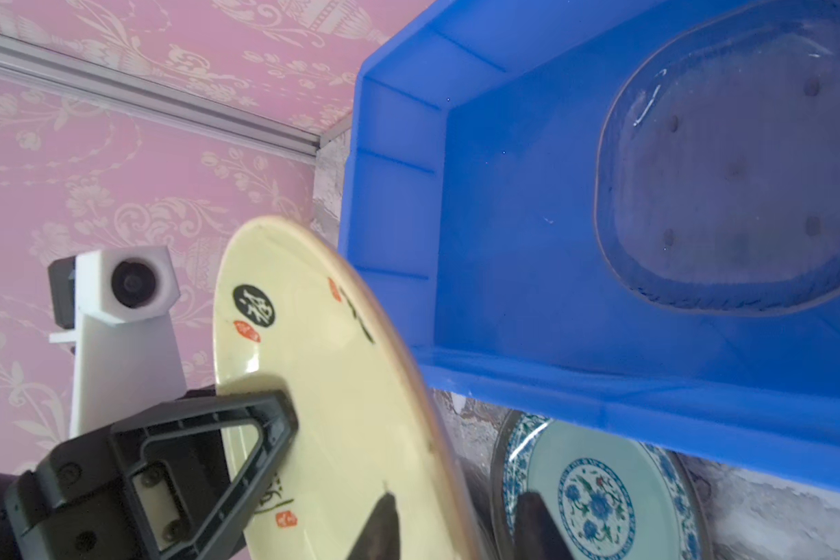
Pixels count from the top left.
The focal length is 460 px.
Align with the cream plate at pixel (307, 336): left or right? Left.
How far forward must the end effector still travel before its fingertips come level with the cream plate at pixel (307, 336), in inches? 2.5 in.
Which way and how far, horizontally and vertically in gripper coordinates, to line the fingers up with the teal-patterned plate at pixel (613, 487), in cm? 9.5 cm right, 14.8 cm down.
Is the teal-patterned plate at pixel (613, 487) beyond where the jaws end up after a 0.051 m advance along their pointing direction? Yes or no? Yes.
